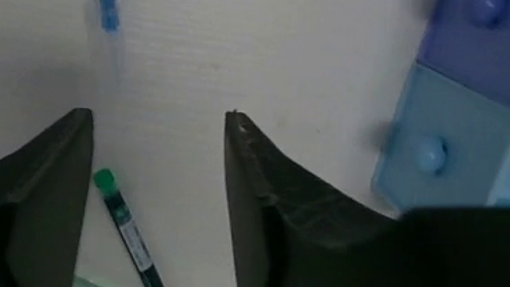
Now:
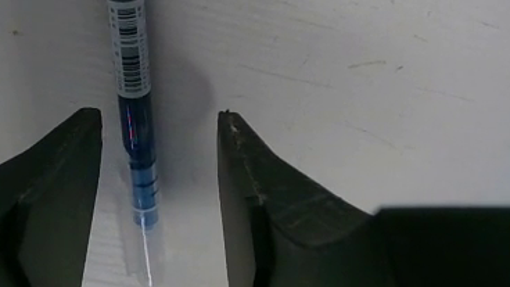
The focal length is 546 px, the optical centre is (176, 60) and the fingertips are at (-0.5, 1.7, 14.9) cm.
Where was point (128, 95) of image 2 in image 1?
out of view
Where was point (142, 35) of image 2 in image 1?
out of view
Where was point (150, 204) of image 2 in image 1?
[113, 4]
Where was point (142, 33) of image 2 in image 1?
out of view
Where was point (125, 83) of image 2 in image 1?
out of view
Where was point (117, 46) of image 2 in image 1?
out of view
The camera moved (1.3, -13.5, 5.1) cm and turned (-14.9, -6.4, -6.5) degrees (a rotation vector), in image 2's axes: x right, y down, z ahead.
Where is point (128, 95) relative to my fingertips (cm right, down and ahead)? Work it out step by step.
Match in image 1: out of view, so can't triangulate
Depth by eye ≈ 15.5 cm
Right of the camera = (x − centre x) × depth ÷ focal length = (128 − 176) × 15.5 ÷ 546 = -1.4 cm
Down from the camera = (y − centre y) × depth ÷ focal length = (95 − 60) × 15.5 ÷ 546 = 1.0 cm
From the fingertips = (right, down, depth) − fingertips = (-1.4, 1.0, 15.5) − (-0.5, 1.7, 14.9) = (-0.9, -0.7, 0.6) cm
Is that point where the fingertips would close? maybe
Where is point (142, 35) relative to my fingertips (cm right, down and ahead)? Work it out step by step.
Match in image 1: out of view, so can't triangulate
Depth by eye ≈ 14.7 cm
Right of the camera = (x − centre x) × depth ÷ focal length = (142 − 176) × 14.7 ÷ 546 = -0.9 cm
Down from the camera = (y − centre y) × depth ÷ focal length = (35 − 60) × 14.7 ÷ 546 = -0.7 cm
From the fingertips = (right, down, depth) − fingertips = (-0.9, -0.7, 14.7) − (-0.5, 1.7, 14.9) = (-0.4, -2.4, -0.2) cm
Is that point where the fingertips would close? no
